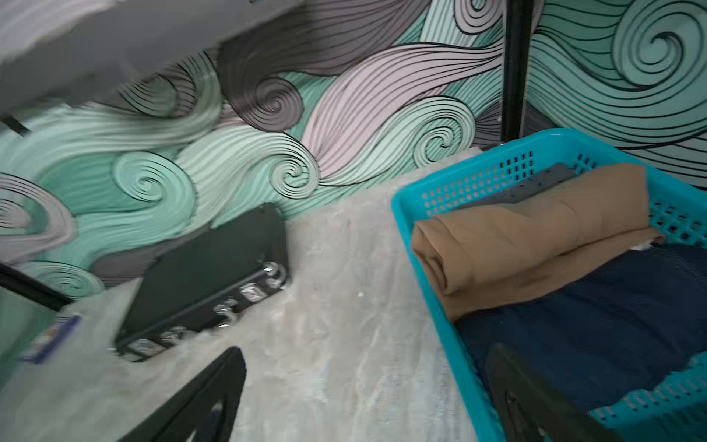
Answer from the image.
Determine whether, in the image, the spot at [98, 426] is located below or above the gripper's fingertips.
below
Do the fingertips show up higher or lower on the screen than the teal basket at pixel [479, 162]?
lower
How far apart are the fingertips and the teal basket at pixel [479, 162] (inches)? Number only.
13.9
